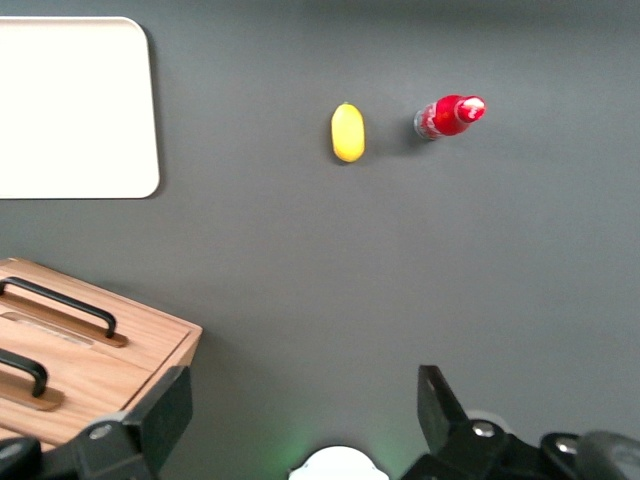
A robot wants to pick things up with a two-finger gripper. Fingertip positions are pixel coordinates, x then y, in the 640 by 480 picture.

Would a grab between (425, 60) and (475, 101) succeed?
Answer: No

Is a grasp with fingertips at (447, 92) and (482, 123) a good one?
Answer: Yes

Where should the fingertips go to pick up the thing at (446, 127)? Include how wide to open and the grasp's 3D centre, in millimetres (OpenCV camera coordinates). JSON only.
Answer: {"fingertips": [[458, 138], [462, 85]], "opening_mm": 60, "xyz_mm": [161, -151, 453]}

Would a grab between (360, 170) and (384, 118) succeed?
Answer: No

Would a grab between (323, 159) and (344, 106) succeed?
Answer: No

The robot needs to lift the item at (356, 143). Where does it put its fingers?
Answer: [[325, 135], [369, 134]]

